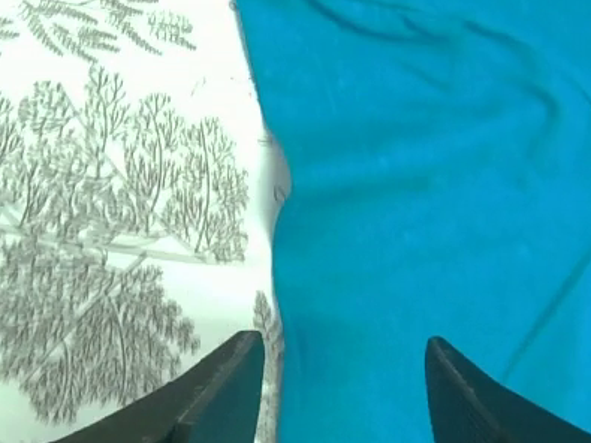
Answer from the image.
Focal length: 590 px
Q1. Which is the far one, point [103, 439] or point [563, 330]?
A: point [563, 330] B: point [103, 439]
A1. A

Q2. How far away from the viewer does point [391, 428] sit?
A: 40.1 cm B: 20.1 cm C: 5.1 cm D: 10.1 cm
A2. B

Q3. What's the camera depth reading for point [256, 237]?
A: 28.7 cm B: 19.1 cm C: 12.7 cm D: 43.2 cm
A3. B

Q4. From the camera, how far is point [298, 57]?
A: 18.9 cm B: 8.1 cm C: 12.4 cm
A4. A

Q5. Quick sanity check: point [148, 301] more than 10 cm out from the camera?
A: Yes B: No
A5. A

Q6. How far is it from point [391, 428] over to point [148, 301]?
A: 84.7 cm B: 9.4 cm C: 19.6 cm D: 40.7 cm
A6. B

